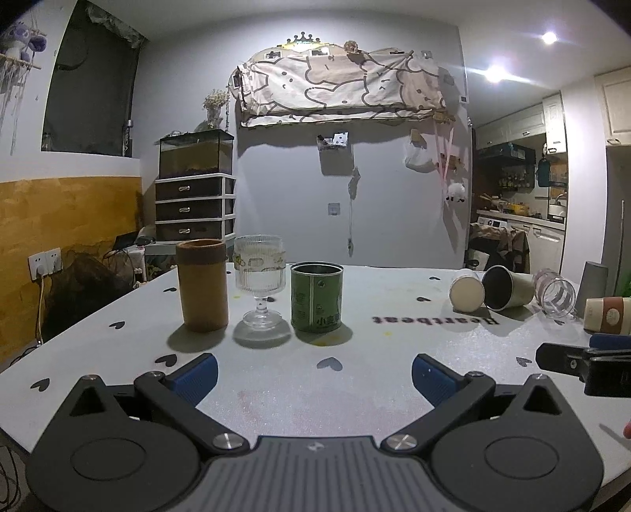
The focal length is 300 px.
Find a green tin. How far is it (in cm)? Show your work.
Pixel: (316, 297)
Opposite edges: (290, 298), (341, 298)
Size in pixels = 341 - 290 = 51 px
Real size: about 7.0 cm
Depth = focal length * real size / size in pixels = 300 * 7.0 / 51 = 41.2 cm
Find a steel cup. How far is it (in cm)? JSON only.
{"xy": [509, 288], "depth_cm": 43.9}
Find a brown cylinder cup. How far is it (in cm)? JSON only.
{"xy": [202, 286], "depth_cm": 37.2}
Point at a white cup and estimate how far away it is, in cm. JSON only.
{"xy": [467, 292], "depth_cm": 45.6}
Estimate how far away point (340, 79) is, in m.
1.10
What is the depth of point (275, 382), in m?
0.29
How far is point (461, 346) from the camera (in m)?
0.35
